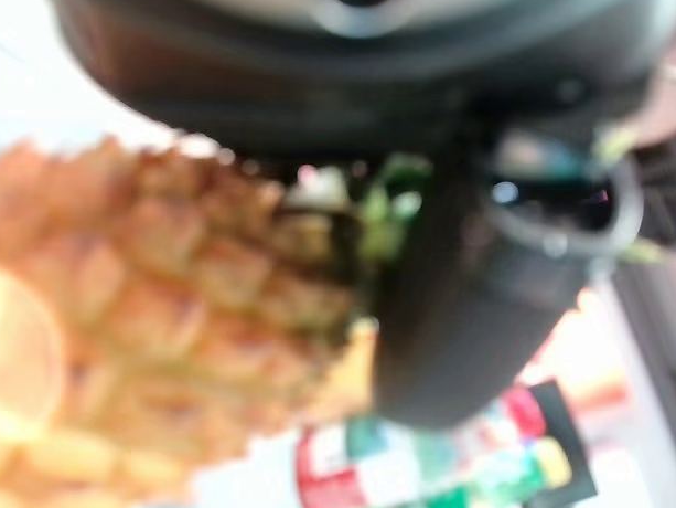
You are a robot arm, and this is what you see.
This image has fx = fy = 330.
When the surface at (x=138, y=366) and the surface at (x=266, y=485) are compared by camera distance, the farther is the surface at (x=266, y=485).
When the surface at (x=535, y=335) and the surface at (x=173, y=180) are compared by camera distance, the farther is the surface at (x=173, y=180).
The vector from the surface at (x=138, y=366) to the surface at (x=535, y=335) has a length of 7.2 centimetres.
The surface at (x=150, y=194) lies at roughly 7.0 centimetres from the camera.
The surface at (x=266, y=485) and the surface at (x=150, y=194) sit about 23.0 centimetres from each other.
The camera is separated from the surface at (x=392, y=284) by 6.9 centimetres.
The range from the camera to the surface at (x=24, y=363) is 6.3 centimetres.
